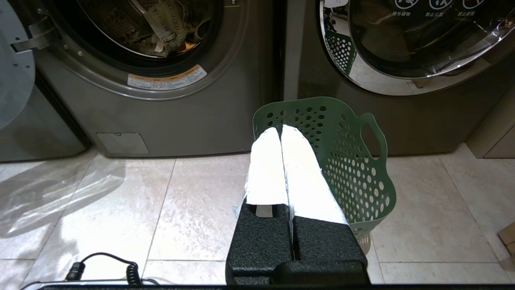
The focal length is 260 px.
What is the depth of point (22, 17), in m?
0.615
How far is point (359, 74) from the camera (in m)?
0.716
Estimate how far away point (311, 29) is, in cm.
65.7
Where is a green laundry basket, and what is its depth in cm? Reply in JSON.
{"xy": [328, 123], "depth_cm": 80.8}
